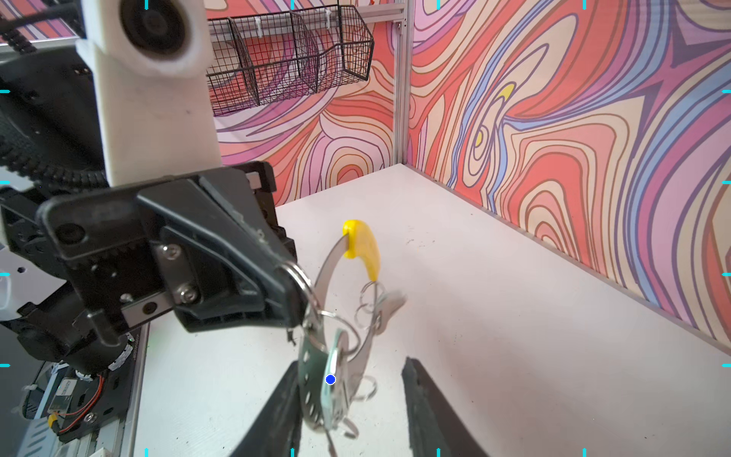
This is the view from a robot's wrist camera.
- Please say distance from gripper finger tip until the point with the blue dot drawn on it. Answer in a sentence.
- Measured at the fingertips, my distance to the point with the blue dot drawn on it is 1.2 cm.
